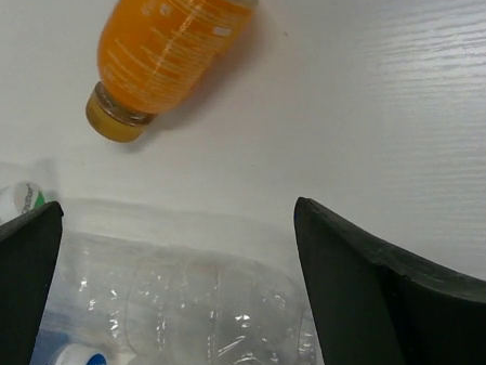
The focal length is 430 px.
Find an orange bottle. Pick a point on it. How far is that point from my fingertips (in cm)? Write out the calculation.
Where the fingertips would meet: at (177, 211), depth: about 14.9 cm
Orange bottle: at (169, 12), depth: about 20.2 cm
Forward = object depth - fingertip depth = 20.2 - 14.9 = 5.3 cm
Right of the fingertips: about -0.6 cm
Down from the fingertips: about -8.7 cm
Straight-line distance = sqrt(forward^2 + right^2 + down^2) = sqrt(5.3^2 + (-0.6)^2 + (-8.7)^2) = 10.2 cm
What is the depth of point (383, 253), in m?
0.09
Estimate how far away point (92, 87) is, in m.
0.31
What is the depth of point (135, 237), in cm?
28.8
